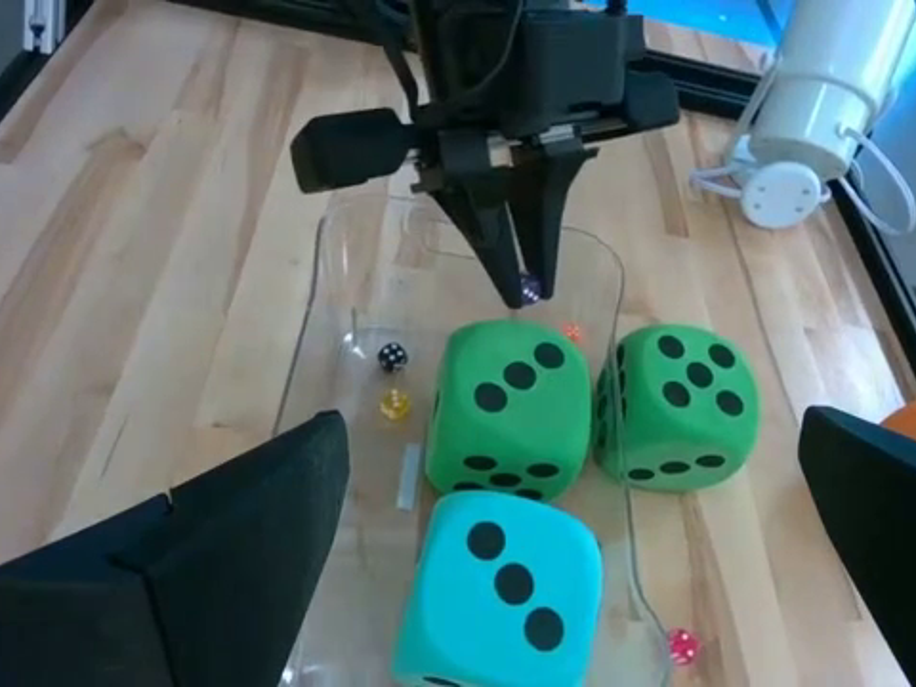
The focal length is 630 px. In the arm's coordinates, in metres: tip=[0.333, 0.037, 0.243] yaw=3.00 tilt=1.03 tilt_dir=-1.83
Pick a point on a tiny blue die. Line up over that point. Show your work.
Tiny blue die: at (527, 289)
Going straight down, the gripper lands at: (476, 655)
Gap right in the picture ≈ 0.012 m
Gap up in the picture ≈ 0.164 m
Picture right, in the arm's axes = (cos(yaw), sin(yaw)) = (cos(3.00), sin(3.00)) = (-0.990, 0.141)
Picture up, in the arm's axes = (-sin(yaw), cos(yaw)) = (-0.141, -0.990)
Move = gap right × picture right + gap up × picture up = 0.012 × (-0.990, 0.141) + 0.164 × (-0.141, -0.990) = (-0.035, -0.161) m
Goal = tip + move = (0.333, 0.037) + (-0.035, -0.161) = (0.298, -0.124) m
Distance to move = √((-0.035)² + (-0.161)²) = 0.165 m
Lined up already (within 0.02 m)? 0.165 ≥ 0.02, so no
